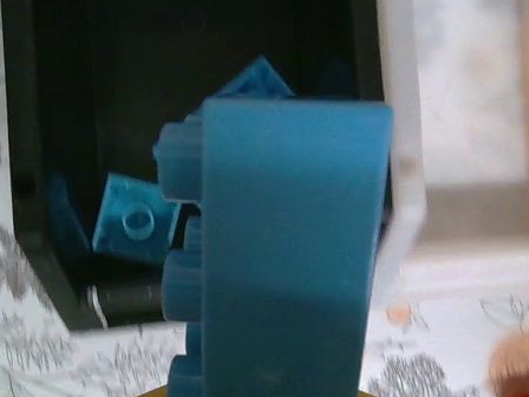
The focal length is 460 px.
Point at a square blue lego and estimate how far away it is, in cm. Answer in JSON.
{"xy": [135, 228], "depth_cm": 19.6}
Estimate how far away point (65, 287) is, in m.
0.16
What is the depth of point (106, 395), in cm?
21.9
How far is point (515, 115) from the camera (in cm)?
23.9
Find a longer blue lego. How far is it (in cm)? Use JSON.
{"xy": [293, 181], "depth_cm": 5.1}
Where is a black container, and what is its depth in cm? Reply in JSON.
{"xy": [119, 41], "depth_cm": 21.6}
